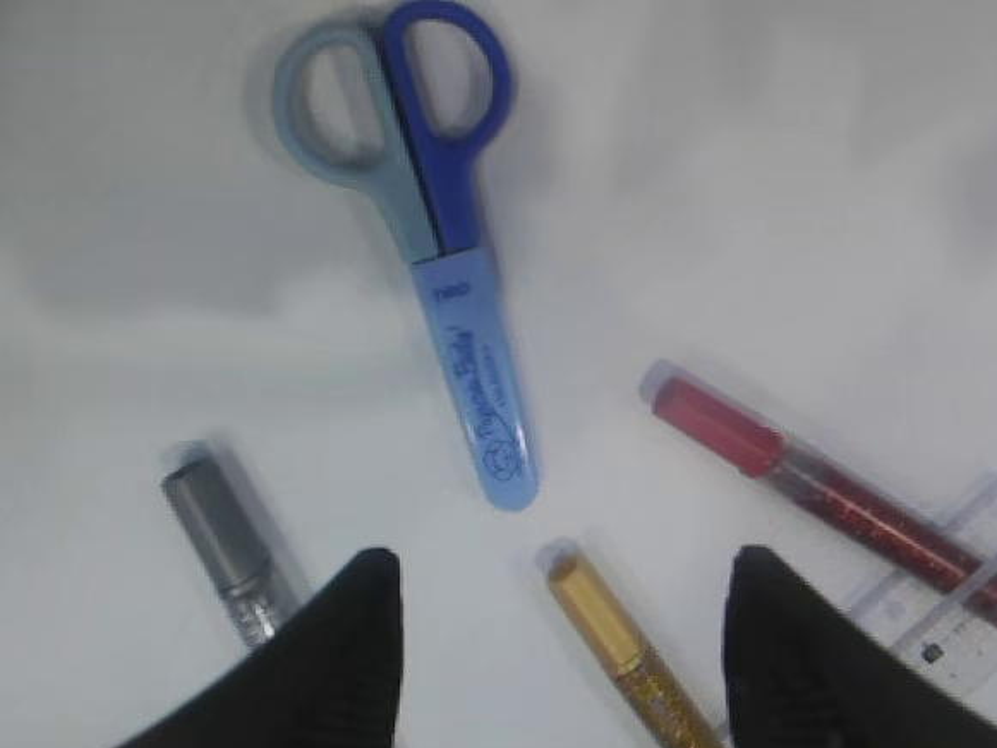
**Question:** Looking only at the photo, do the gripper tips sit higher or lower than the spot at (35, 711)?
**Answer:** higher

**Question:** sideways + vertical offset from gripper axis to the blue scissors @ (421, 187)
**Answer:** left: 3.3 centimeters, up: 4.5 centimeters

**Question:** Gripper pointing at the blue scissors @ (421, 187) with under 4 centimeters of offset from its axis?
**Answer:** no

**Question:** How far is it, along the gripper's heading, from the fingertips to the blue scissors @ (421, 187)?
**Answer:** 9.9 centimeters

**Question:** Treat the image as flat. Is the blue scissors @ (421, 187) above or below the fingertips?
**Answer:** above

